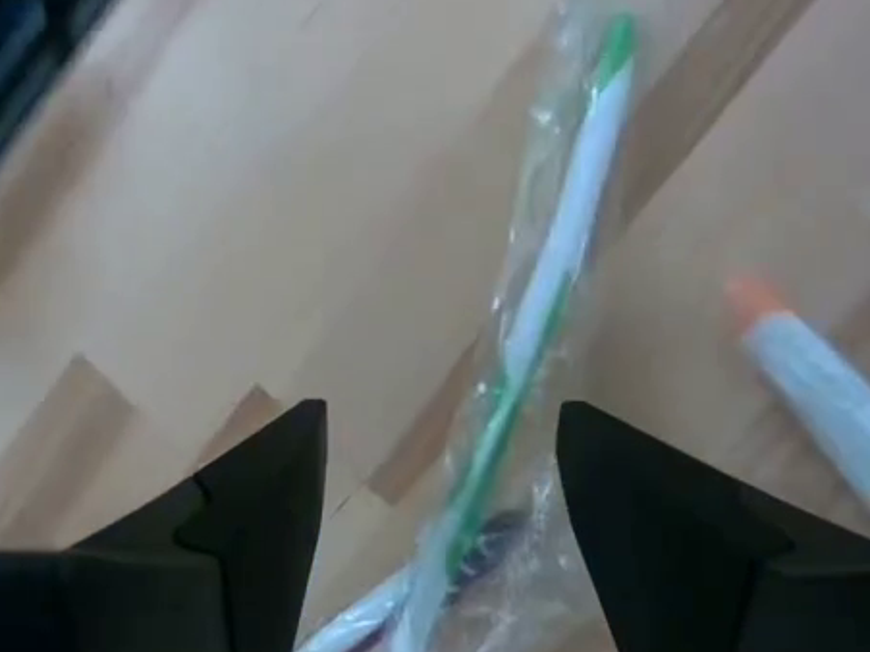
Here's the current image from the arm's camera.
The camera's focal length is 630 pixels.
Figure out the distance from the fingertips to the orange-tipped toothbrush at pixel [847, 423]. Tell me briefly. Around 7.8 centimeters to the orange-tipped toothbrush at pixel [847, 423].
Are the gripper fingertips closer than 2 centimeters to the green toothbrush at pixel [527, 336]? no
